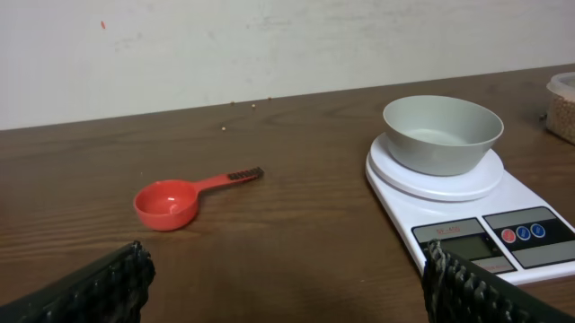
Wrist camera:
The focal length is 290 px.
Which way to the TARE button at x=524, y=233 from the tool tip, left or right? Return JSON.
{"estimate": "right"}

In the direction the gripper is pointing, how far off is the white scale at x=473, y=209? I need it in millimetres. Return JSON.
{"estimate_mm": 164}

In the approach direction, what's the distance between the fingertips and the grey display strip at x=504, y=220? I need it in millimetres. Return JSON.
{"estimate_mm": 151}

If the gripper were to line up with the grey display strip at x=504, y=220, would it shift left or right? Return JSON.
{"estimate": "right"}

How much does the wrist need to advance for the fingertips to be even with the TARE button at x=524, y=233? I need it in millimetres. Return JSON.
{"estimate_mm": 137}

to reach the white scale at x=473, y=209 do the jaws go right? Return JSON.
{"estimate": true}

